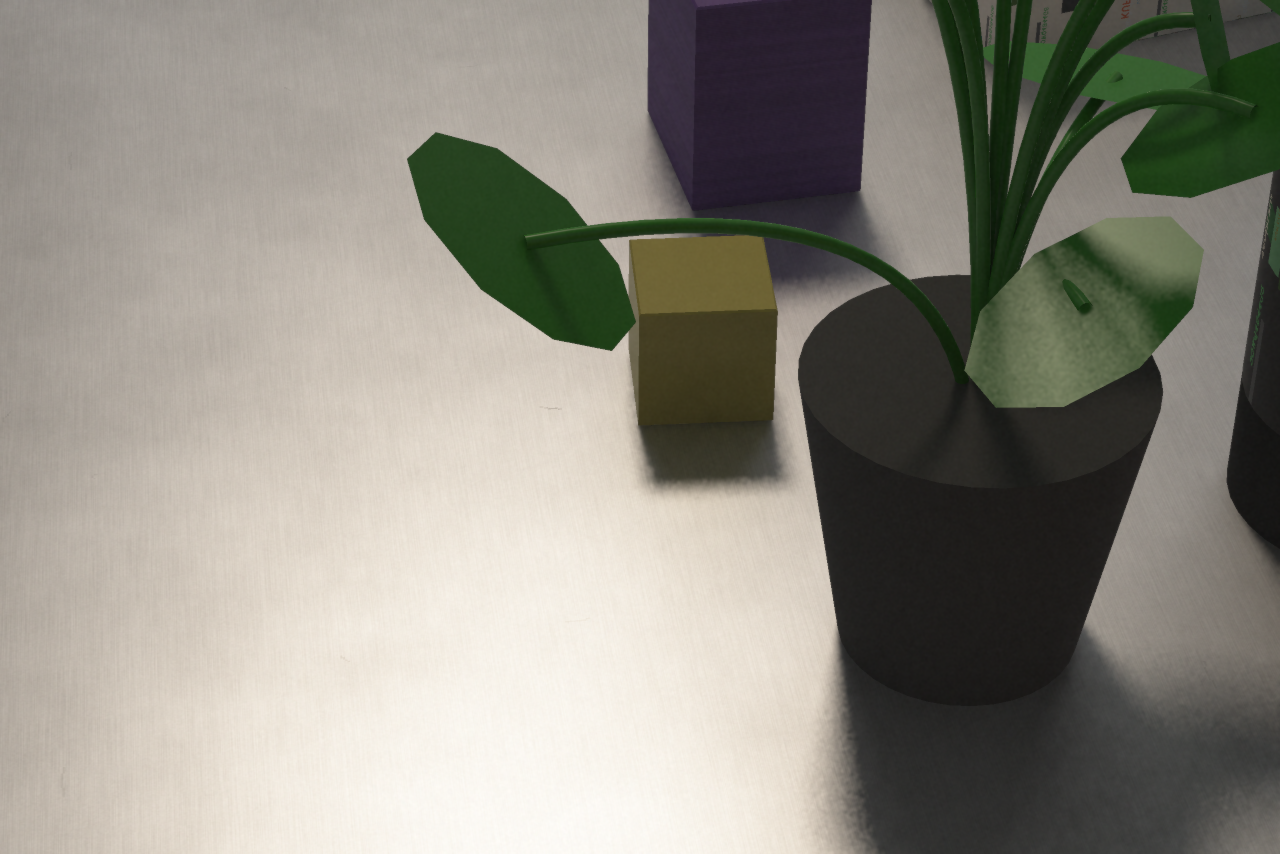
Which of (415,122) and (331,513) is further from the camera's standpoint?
(415,122)

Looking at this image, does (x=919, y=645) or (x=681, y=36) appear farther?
(x=681, y=36)

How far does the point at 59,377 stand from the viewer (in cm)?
100.3

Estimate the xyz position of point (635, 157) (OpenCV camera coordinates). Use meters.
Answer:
(-0.002, -0.100, 1.117)

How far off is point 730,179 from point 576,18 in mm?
151

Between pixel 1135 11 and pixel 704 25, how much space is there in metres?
0.222

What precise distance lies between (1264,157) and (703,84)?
35.9cm

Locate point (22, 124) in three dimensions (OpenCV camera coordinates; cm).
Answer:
(-23.3, -11.4, 113.3)

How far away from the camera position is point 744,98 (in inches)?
41.87

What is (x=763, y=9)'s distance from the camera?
1.044 meters

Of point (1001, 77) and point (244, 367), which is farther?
point (244, 367)

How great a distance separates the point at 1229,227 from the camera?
3.549ft

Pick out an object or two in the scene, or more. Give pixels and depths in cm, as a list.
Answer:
- cube [702, 330]: 96.2 cm

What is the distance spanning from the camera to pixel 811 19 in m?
1.050

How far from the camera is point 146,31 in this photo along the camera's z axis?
3.906 feet

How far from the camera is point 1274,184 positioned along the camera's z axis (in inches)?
35.13

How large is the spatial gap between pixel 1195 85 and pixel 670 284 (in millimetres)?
247

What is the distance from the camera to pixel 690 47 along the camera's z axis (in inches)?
41.51
